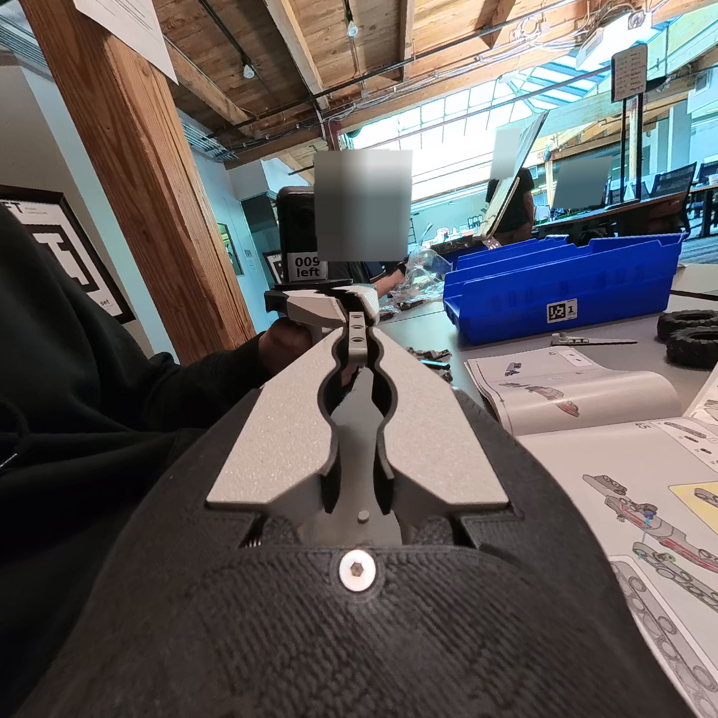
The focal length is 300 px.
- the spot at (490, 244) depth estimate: 143 centimeters.
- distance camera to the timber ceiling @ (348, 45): 377 centimeters.
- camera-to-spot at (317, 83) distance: 391 centimeters.
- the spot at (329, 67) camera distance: 407 centimeters.
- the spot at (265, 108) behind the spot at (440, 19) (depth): 80 centimeters.
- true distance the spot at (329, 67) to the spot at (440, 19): 146 centimeters.
